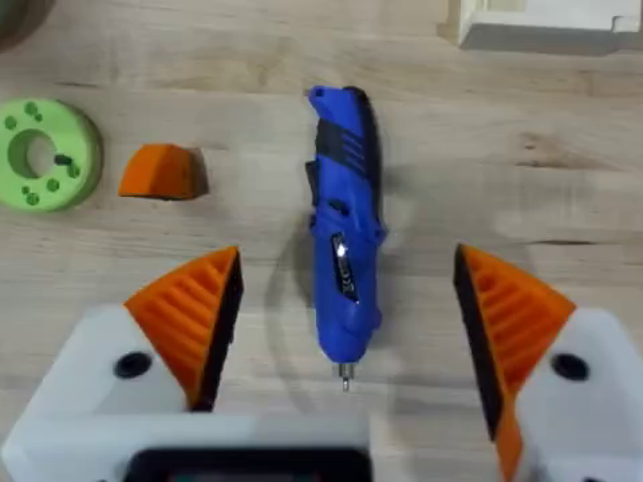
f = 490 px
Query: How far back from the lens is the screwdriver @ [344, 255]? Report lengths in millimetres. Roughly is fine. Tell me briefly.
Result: Estimated at 347 mm.
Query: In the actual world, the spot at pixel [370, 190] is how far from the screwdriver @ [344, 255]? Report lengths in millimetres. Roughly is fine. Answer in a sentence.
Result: I get 51 mm.
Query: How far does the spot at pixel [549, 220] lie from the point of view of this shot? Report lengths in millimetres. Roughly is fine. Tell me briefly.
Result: Close to 380 mm.
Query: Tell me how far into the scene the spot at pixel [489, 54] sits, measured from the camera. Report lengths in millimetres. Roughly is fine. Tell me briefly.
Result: Depth: 377 mm.
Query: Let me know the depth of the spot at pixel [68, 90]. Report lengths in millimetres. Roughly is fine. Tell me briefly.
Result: Roughly 397 mm from the viewpoint.
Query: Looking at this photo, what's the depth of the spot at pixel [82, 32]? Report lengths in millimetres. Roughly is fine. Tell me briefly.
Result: Depth: 394 mm.
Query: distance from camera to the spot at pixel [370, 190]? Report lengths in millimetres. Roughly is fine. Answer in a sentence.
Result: It's 354 mm away.
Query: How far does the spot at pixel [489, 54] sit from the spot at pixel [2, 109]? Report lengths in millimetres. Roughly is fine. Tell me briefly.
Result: Approximately 377 mm.
